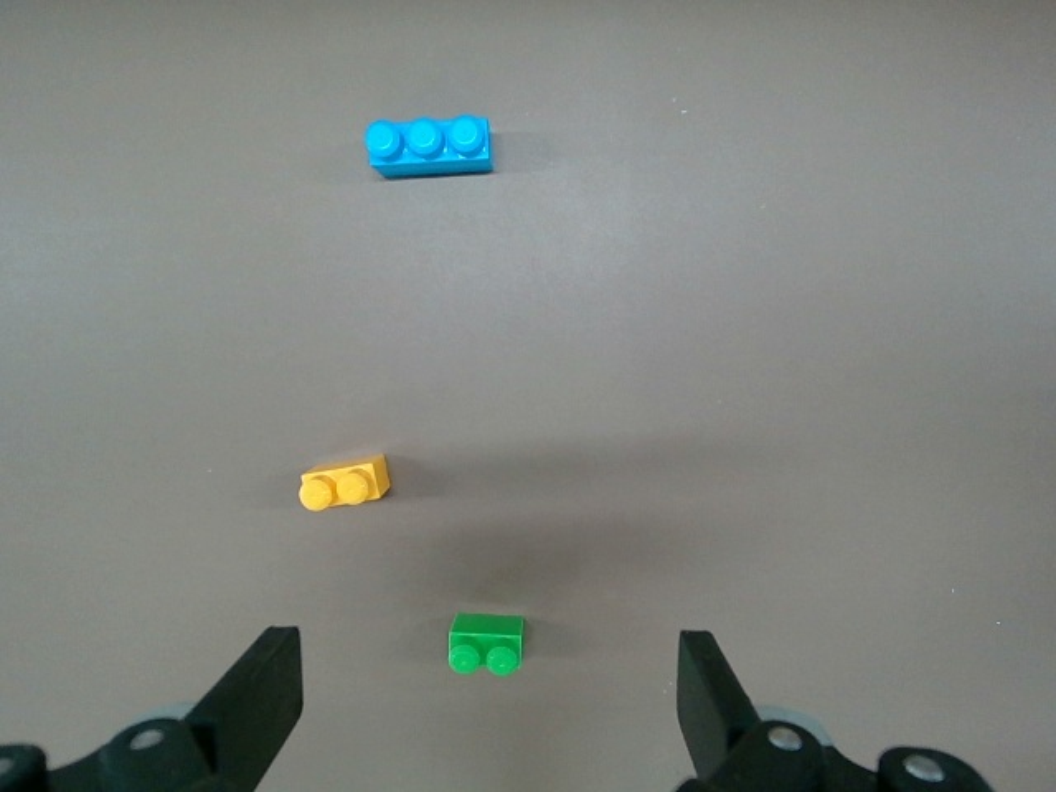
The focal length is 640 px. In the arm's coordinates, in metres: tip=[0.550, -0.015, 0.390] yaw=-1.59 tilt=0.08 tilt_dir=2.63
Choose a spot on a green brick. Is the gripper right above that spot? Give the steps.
Green brick: pixel (485, 639)
Where the gripper would land: (537, 403)
Gap right in the picture ≈ -0.047 m
Gap up in the picture ≈ -0.196 m
Picture right, in the arm's axes = (cos(yaw), sin(yaw)) = (cos(-1.59), sin(-1.59)) = (-0.019, -1.000)
Picture up, in the arm's axes = (-sin(yaw), cos(yaw)) = (1.000, -0.019)
Move = gap right · picture right + gap up · picture up = -0.047 · (-0.019, -1.000) + (-0.196) · (1.000, -0.019) = (-0.195, 0.051) m
New position = tip + move = (0.550, -0.015) + (-0.195, 0.051) = (0.355, 0.036) m
Distance to move = √((-0.195)² + 0.051²) = 0.202 m
Lined up (within 0.02 m)? 0.202 ≥ 0.02, so no
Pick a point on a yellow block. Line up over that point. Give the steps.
Yellow block: pixel (353, 482)
Where the gripper would land: (537, 403)
Gap right in the picture ≈ -0.150 m
Gap up in the picture ≈ -0.054 m
Picture right, in the arm's axes = (cos(yaw), sin(yaw)) = (cos(-1.59), sin(-1.59)) = (-0.019, -1.000)
Picture up, in the arm's axes = (-sin(yaw), cos(yaw)) = (1.000, -0.019)
Move = gap right · picture right + gap up · picture up = -0.150 · (-0.019, -1.000) + (-0.054) · (1.000, -0.019) = (-0.051, 0.151) m
New position = tip + move = (0.550, -0.015) + (-0.051, 0.151) = (0.499, 0.136) m
Distance to move = √((-0.051)² + 0.151²) = 0.159 m
Lined up before moving (within 0.02 m)? 0.159 ≥ 0.02, so no
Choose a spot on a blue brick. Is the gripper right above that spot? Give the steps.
Blue brick: pixel (426, 147)
Where the gripper would land: (537, 403)
Gap right in the picture ≈ -0.079 m
Gap up in the picture ≈ 0.207 m
Picture right, in the arm's axes = (cos(yaw), sin(yaw)) = (cos(-1.59), sin(-1.59)) = (-0.019, -1.000)
Picture up, in the arm's axes = (-sin(yaw), cos(yaw)) = (1.000, -0.019)
Move = gap right · picture right + gap up · picture up = -0.079 · (-0.019, -1.000) + 0.207 · (1.000, -0.019) = (0.209, 0.075) m
New position = tip + move = (0.550, -0.015) + (0.209, 0.075) = (0.759, 0.060) m
Distance to move = √(0.209² + 0.075²) = 0.222 m
Lined up (within 0.02 m)? 0.222 ≥ 0.02, so no
